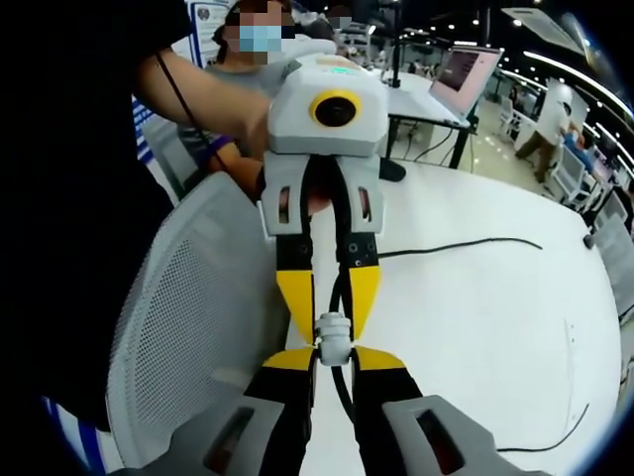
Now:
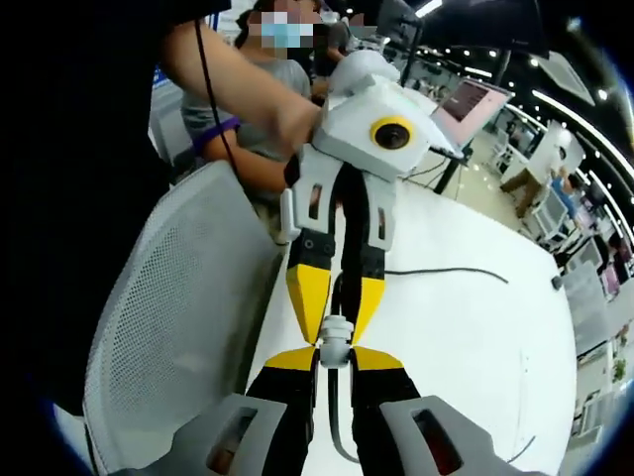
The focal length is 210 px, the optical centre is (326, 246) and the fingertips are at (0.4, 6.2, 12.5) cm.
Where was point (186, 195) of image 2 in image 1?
[190, 211]
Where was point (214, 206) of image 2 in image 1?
[221, 217]
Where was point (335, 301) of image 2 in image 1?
[336, 295]
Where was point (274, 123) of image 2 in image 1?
[244, 133]
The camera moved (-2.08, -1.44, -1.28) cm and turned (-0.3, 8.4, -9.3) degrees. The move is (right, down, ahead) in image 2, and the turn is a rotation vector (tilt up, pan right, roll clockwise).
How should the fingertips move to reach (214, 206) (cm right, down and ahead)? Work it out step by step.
In image 1: (221, 217)
Lens distortion: too large to triangulate
Depth by eye ~ 24.4 cm
Right of the camera ~ -14.6 cm
Down from the camera ~ -5.2 cm
Offset = (right, down, depth) - fingertips = (-14.6, -5.2, 24.4) - (0.4, 6.2, 12.5) = (-15.0, -11.4, 11.9) cm
Is that point where the fingertips would close? no
